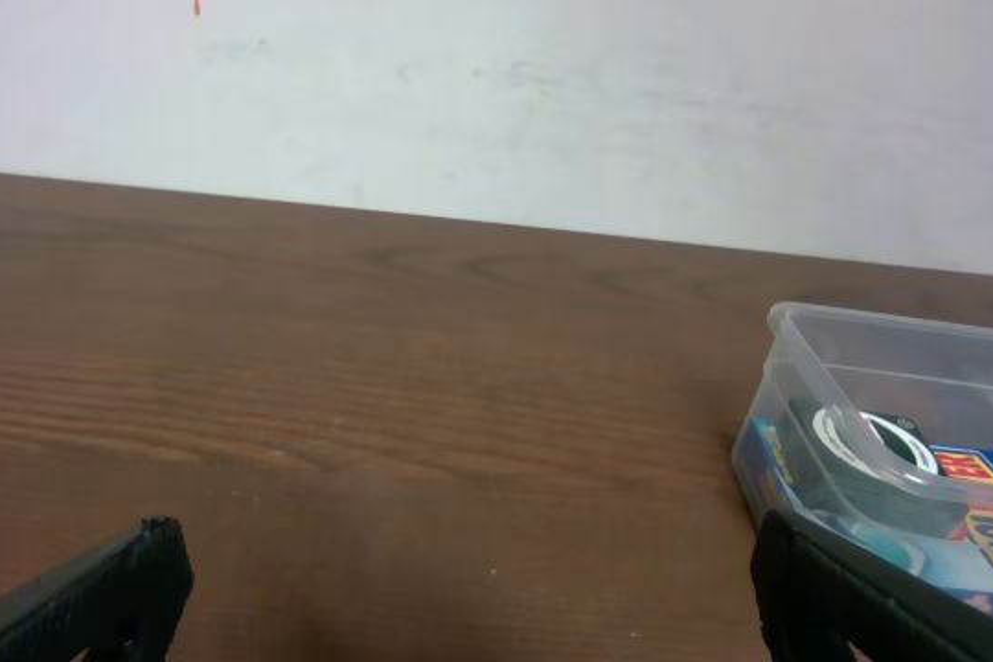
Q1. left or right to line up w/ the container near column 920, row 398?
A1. right

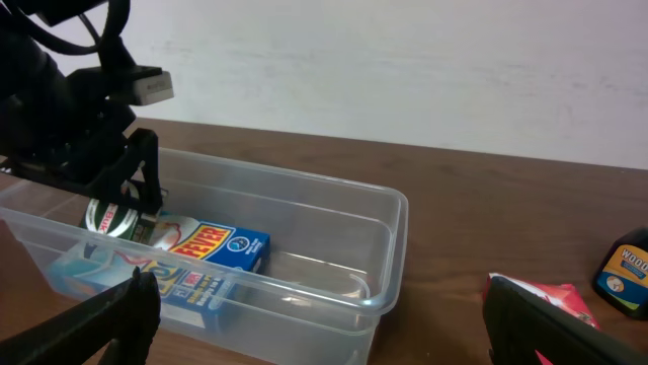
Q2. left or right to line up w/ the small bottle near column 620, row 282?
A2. right

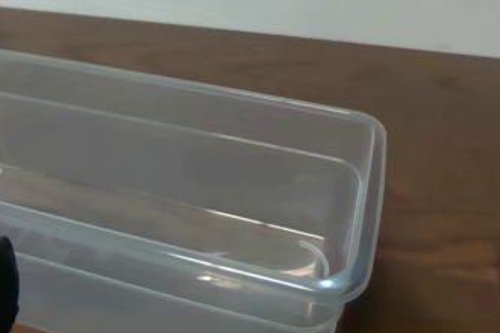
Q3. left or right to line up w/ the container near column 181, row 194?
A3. left

